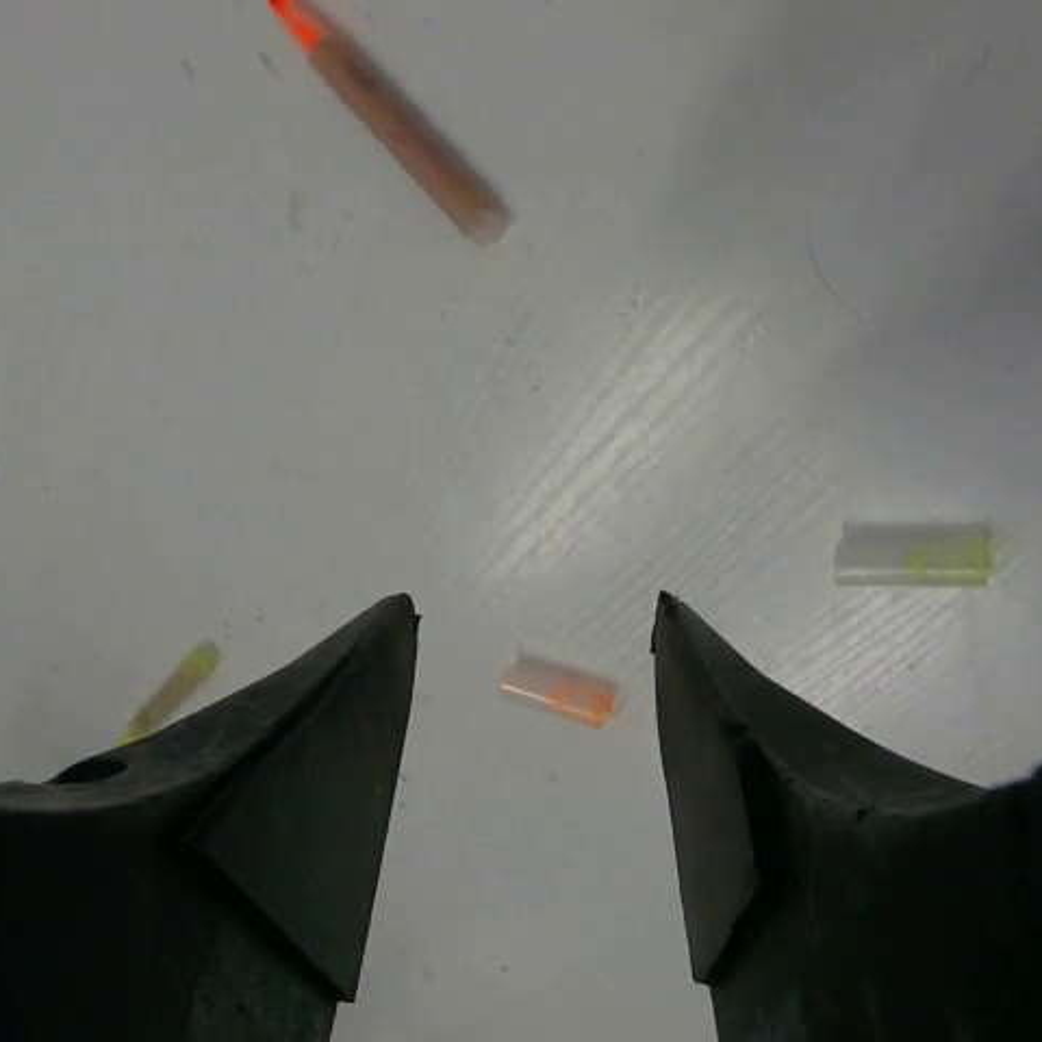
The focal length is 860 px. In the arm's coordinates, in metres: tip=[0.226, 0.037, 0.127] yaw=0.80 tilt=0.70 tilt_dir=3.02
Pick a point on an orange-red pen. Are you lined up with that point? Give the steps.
Orange-red pen: at (430, 161)
Where the gripper would land if lowered vertically: (732, 459)
Gap right in the image ≈ -0.096 m
Gap up in the image ≈ 0.084 m
Image right, in the arm's axes = (cos(yaw), sin(yaw)) = (cos(0.80), sin(0.80)) = (0.697, 0.717)
Image up, in the arm's axes = (-sin(yaw), cos(yaw)) = (-0.717, 0.697)
Move = gap right * image right + gap up * image up = -0.096 * (0.697, 0.717) + 0.084 * (-0.717, 0.697) = (-0.127, -0.010) m
Goal = tip + move = (0.226, 0.037) + (-0.127, -0.010) = (0.099, 0.027) m
Distance to move = sqrt((-0.127)^2 + (-0.010)^2) = 0.127 m
Lined up (within 0.02 m)? 0.127 >= 0.02, so no
